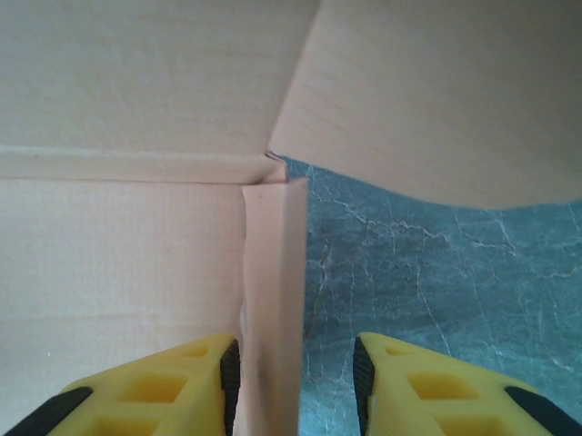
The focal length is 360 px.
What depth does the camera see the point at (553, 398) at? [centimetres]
12.6 cm
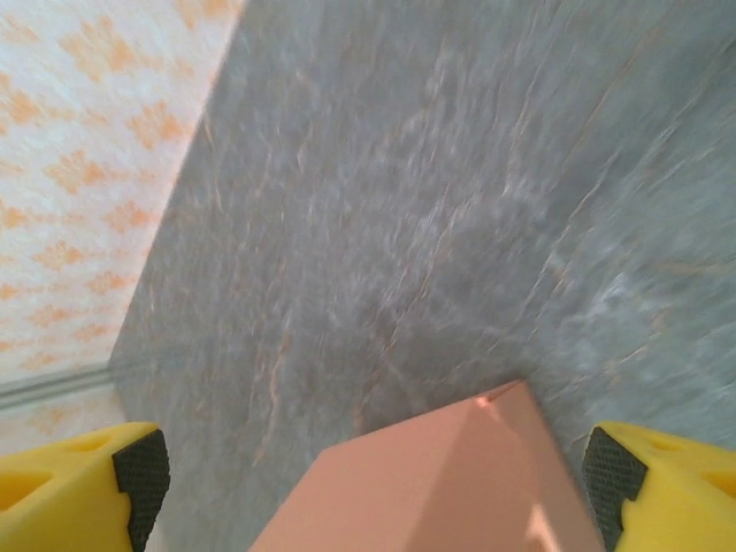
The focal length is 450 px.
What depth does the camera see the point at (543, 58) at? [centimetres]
22.0 cm
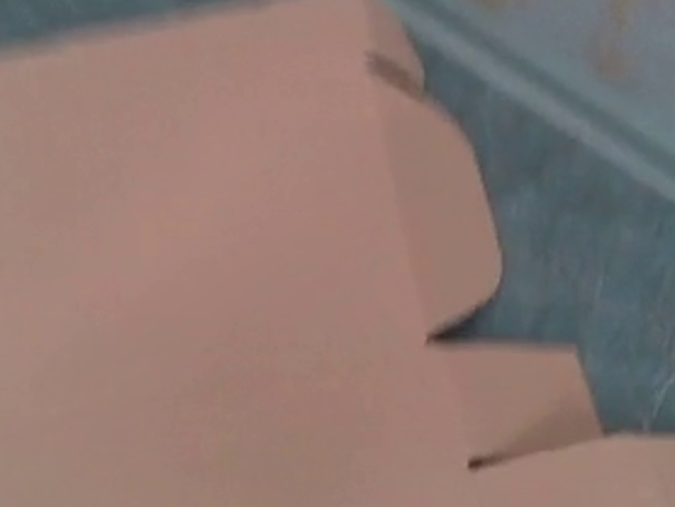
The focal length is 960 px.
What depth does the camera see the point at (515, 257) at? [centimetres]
31.2 cm
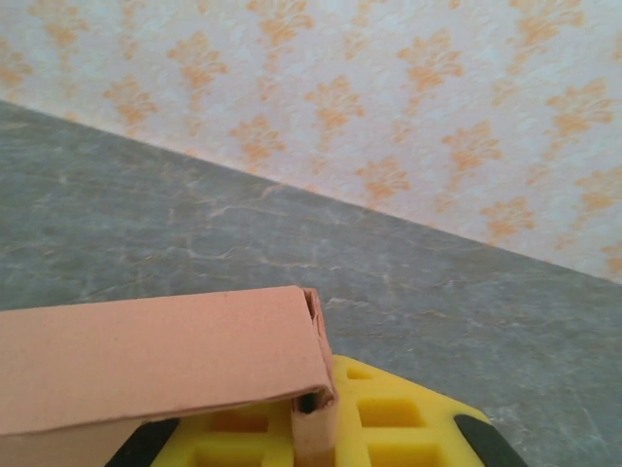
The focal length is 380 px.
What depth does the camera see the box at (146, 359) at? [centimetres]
5.9 cm
